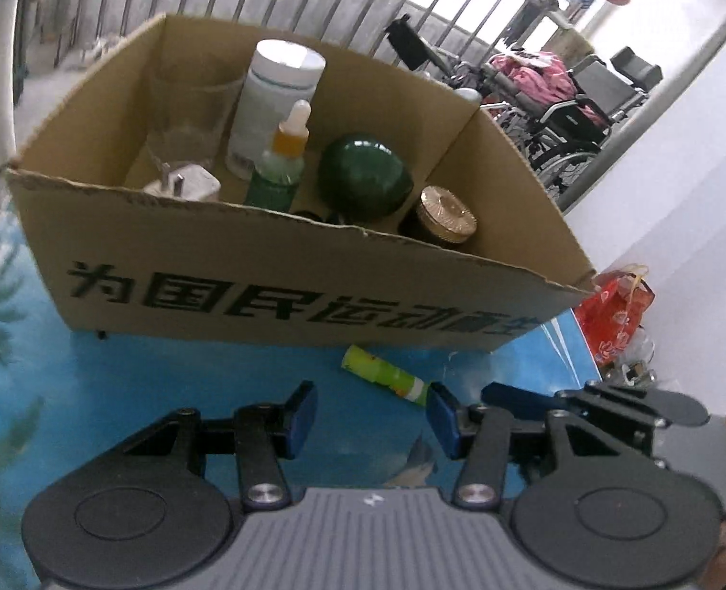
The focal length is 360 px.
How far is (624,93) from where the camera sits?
1.152m

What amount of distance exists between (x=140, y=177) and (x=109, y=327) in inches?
5.37

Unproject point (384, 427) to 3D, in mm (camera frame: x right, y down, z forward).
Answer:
(13, 83, 212)

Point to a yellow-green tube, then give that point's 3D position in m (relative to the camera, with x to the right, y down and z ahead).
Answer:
(385, 372), at (0.014, 0.048, 0.217)

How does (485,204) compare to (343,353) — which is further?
(485,204)

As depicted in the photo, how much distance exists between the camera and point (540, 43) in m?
1.570

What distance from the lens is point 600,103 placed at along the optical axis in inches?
49.44

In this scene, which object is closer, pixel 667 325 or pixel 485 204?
pixel 485 204

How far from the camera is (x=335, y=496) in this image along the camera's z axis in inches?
2.33

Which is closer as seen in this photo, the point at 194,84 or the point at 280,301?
the point at 280,301

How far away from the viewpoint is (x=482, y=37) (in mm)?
1597

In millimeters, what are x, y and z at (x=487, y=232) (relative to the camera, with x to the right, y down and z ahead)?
(112, -57, 305)

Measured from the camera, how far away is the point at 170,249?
117 mm

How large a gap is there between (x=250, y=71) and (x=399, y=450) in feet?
0.912

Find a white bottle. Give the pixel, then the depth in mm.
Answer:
[277,99], 219 mm

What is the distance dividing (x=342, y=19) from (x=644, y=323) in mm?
2093

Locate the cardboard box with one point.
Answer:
[272, 277]

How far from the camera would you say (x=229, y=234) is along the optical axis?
0.115 metres

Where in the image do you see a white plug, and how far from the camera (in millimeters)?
[184,185], 182 millimeters

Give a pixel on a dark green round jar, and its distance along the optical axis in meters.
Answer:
(363, 176), 0.273 meters

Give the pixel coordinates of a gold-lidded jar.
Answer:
[447,214]

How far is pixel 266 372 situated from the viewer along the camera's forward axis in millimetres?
201

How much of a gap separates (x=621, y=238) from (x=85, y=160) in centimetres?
135.3
